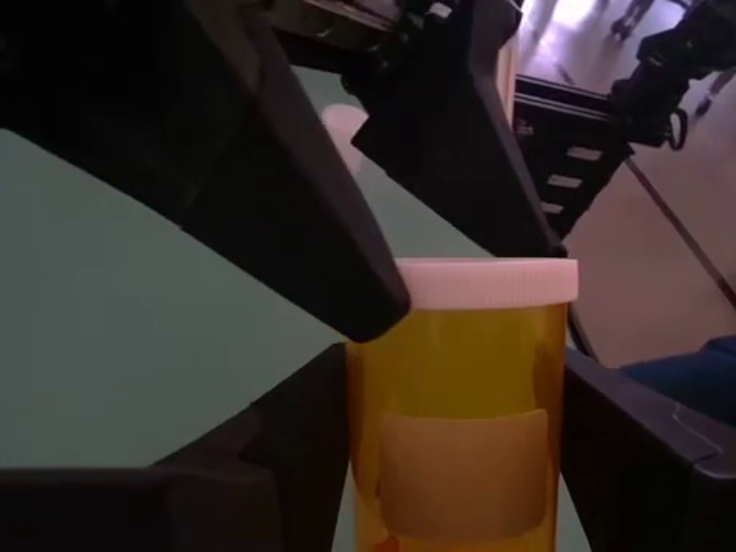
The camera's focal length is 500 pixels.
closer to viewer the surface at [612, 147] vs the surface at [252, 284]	The surface at [252, 284].
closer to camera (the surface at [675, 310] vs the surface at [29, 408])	The surface at [29, 408].
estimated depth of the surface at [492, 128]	12.7 cm.
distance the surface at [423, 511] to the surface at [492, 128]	9.2 cm.
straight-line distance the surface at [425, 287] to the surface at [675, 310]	188.1 cm.
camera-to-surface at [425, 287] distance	8.0 cm.
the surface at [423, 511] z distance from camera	8.2 cm.
